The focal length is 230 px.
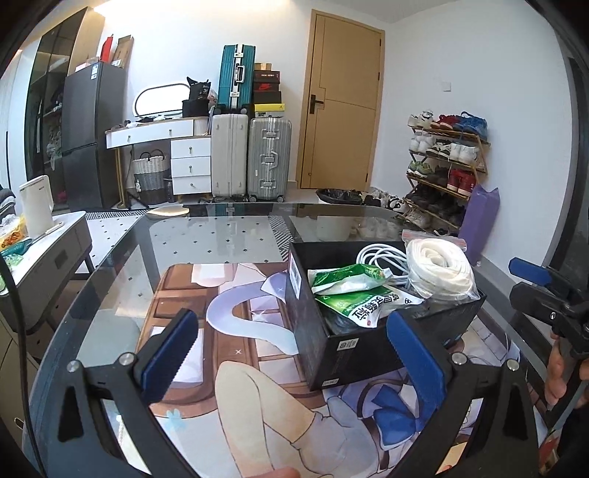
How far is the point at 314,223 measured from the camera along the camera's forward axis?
49.2cm

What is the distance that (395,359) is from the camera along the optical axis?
15.7 centimetres

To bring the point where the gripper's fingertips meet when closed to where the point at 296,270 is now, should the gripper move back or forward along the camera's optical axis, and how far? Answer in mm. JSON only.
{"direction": "forward", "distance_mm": 56}

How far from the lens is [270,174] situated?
179.9cm

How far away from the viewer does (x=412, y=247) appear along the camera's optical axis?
0.625 feet

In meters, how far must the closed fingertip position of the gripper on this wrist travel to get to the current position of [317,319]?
0.02

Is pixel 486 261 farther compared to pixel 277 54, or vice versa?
pixel 277 54

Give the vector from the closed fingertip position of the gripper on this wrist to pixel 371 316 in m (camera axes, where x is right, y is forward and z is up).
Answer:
(0.053, 0.011, -0.014)

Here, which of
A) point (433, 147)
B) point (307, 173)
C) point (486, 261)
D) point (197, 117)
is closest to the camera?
point (486, 261)

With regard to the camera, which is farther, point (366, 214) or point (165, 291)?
point (366, 214)

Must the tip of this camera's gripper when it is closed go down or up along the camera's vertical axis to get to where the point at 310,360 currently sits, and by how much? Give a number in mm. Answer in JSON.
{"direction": "down", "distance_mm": 50}

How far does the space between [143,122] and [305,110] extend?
1570 millimetres

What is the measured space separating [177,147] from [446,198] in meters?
2.17

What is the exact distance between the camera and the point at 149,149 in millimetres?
1681

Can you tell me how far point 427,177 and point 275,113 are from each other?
4.390 feet

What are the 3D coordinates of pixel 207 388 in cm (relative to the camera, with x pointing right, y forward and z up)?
(-6.9, 14.3, -11.5)

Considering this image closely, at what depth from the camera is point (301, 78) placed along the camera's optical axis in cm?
185.4

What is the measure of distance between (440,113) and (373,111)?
949 mm

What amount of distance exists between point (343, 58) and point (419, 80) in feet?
2.79

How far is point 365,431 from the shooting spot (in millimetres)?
120

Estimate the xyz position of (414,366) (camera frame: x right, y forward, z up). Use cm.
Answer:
(5.1, 7.6, -5.2)

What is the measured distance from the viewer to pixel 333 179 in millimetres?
2516

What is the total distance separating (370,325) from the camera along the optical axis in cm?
13.6

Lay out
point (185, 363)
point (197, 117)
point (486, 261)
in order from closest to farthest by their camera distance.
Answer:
point (185, 363), point (486, 261), point (197, 117)

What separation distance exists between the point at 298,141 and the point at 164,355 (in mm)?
2417

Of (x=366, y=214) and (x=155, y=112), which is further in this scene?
(x=155, y=112)

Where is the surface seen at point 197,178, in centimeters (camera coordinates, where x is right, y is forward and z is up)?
(-79.7, 170.3, 55.1)
